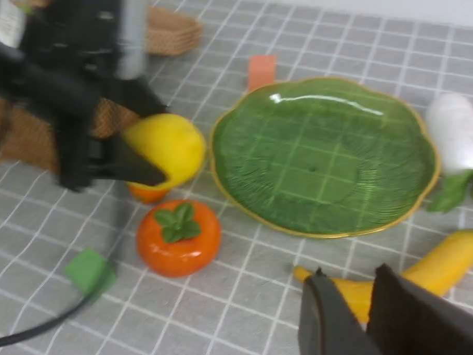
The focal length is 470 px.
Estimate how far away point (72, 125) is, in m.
0.331
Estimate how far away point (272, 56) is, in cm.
65.8
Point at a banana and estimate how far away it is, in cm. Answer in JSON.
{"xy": [438, 263], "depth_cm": 43.7}
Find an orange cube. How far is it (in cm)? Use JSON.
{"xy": [261, 70], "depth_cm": 64.4}
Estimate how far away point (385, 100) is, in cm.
57.4
